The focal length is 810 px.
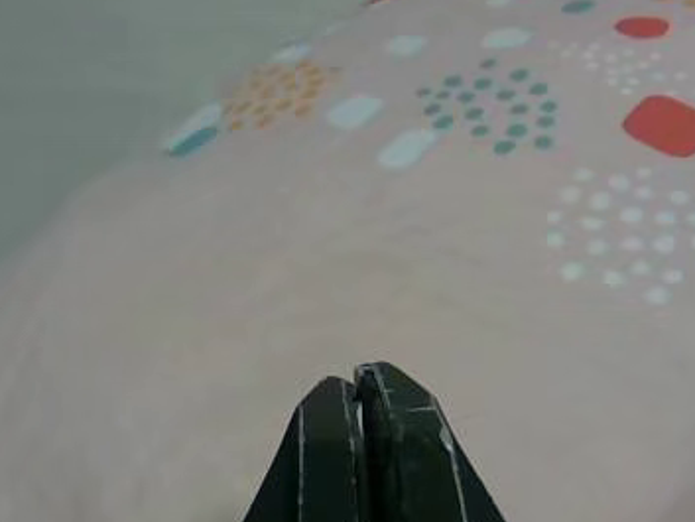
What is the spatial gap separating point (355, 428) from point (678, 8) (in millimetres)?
334

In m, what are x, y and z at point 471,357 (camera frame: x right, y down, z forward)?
(0.039, 0.031, 0.255)

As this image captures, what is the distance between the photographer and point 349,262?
0.29 metres

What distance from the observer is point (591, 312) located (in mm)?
262

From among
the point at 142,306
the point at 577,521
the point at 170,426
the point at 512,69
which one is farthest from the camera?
the point at 512,69

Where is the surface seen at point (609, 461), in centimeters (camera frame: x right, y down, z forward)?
(7.5, 5.8, 23.5)

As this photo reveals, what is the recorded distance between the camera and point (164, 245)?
311 millimetres

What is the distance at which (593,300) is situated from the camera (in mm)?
265

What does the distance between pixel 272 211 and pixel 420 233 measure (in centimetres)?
5.9

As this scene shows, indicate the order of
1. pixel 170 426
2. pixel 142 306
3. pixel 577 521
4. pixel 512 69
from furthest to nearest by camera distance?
1. pixel 512 69
2. pixel 142 306
3. pixel 170 426
4. pixel 577 521

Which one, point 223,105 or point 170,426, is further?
point 223,105

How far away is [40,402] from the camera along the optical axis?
0.897ft

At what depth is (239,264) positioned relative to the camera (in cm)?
29.5

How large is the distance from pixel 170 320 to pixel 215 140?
0.10 meters

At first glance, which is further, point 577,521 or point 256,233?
point 256,233

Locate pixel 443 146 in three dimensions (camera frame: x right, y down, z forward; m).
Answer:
(0.036, -0.043, 0.316)

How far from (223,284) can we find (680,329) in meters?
0.15

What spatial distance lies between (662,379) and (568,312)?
34 millimetres

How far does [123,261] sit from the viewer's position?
31.1 centimetres

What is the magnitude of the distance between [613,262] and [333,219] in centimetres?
9.8

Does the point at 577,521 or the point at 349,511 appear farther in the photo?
the point at 577,521

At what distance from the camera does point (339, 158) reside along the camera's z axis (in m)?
0.32

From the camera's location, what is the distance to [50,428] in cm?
26.6
